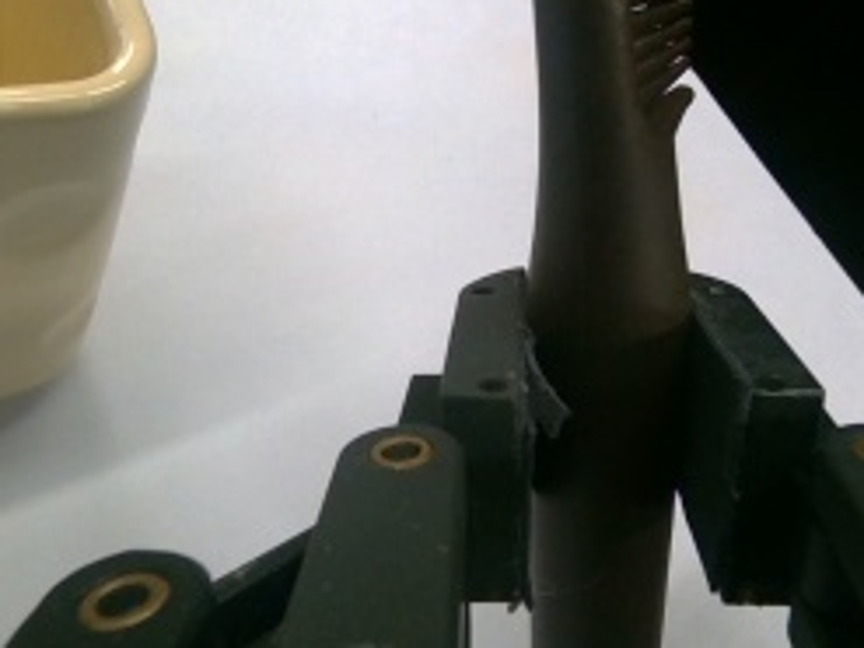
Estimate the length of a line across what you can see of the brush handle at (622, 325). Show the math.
Real span ≈ 1.9 cm
Endpoints: (529, 325), (690, 325)
Apparent span = 690 − 529 = 161 px
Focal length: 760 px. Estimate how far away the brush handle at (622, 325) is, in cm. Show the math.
Distance from the camera = focal length × real span / apparent span = 760 × 1.9 / 161 = 9.0 cm
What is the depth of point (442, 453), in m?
0.07
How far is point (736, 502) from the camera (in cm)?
8.0
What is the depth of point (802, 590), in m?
0.08
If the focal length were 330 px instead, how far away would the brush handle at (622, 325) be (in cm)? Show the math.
Distance from the camera = focal length × real span / apparent span = 330 × 1.9 / 161 = 3.9 cm
